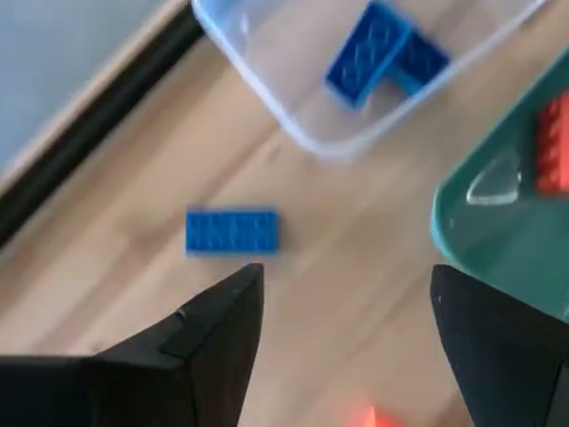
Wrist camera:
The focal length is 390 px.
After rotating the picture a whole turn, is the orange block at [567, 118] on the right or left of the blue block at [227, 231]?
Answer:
Right
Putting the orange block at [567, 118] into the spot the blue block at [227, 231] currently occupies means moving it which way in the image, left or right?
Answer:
Left
